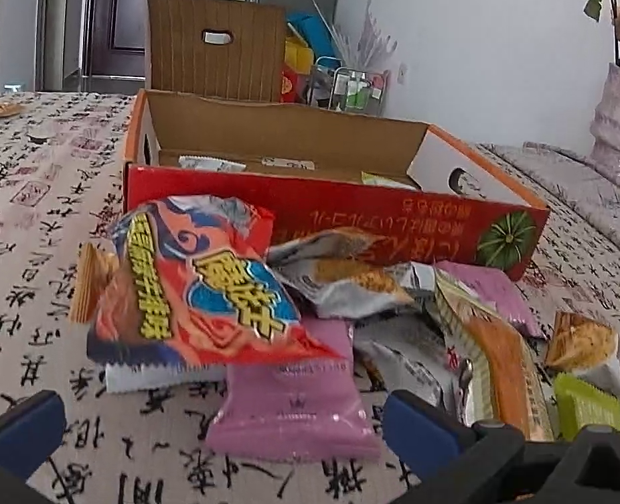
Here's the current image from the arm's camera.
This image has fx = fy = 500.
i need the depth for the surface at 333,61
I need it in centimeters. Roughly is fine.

Somewhere near 258 cm.

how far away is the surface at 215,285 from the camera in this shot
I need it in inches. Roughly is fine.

It's 8 in away.

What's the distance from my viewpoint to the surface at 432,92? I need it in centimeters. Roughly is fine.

About 179 cm.

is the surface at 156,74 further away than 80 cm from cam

Yes

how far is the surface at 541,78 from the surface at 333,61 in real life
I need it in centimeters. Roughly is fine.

Roughly 158 cm in a straight line.

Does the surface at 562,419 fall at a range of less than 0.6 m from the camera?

Yes

